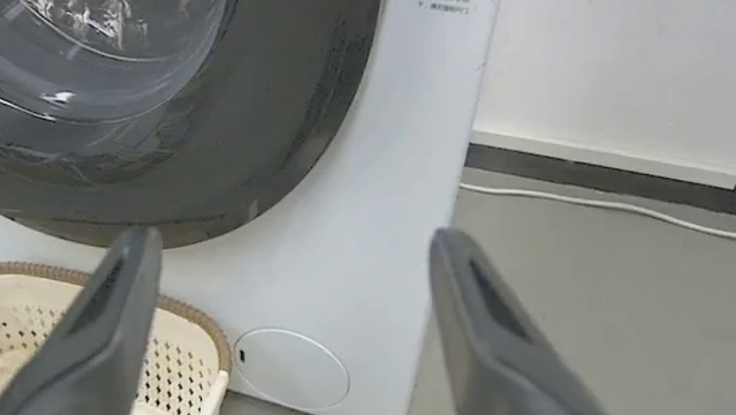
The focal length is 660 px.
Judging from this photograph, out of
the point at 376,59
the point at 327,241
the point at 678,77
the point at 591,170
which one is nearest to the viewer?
the point at 376,59

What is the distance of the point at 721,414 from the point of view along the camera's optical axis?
74.9 cm

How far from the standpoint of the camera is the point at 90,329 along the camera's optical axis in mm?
86

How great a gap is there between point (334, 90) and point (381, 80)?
0.163 feet

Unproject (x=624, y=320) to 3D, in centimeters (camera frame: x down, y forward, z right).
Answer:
(13.6, 85.1, 30.7)

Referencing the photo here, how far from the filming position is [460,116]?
42.4 centimetres

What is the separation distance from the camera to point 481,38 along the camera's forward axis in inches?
15.49

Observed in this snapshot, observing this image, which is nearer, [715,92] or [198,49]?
[198,49]

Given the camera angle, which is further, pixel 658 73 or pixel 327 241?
pixel 658 73

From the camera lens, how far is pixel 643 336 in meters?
0.832

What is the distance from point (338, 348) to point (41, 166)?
11.39 inches

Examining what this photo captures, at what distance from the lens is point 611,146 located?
1.010 metres

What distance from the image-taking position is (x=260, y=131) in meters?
0.416

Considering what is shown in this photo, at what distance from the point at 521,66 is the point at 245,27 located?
656mm

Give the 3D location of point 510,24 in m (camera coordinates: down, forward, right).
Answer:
(-0.250, 0.938, 0.190)

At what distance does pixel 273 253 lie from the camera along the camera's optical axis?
0.529 metres

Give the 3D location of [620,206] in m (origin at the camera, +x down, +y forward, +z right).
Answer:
(-0.002, 1.029, 0.365)

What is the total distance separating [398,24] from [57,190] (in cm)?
28.9

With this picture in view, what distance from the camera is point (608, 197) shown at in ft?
3.413

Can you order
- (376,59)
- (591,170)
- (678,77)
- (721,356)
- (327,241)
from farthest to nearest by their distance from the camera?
(591,170), (678,77), (721,356), (327,241), (376,59)

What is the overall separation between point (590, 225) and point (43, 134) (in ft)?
2.517

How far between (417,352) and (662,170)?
2.004ft

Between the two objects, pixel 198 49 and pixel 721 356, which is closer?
pixel 198 49
